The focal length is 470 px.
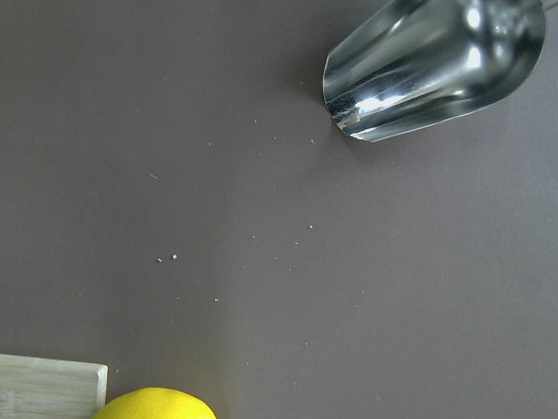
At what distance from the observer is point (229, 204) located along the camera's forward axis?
349 millimetres

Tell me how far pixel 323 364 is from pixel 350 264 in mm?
79

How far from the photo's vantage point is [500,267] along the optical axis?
349 mm

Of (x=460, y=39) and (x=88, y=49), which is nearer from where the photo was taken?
(x=460, y=39)

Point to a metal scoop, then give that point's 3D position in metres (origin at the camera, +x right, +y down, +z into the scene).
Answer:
(434, 55), at (0.106, -0.106, 0.318)

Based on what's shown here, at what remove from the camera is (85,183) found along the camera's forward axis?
349mm

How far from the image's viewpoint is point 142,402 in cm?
30.9

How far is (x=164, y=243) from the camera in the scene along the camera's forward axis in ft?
1.145

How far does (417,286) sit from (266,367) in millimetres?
129

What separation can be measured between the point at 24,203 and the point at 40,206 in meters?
0.012

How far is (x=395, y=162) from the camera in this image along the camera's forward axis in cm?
34.8

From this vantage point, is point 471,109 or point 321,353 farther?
point 321,353

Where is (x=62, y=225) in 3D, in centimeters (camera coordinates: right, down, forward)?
(-16.0, 1.2, 34.9)

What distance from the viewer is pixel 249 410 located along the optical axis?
1.150 ft

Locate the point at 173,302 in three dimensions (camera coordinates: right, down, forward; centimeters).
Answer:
(-7.9, 6.9, 35.0)

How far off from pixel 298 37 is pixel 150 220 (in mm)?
173

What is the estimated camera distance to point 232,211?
0.349 meters
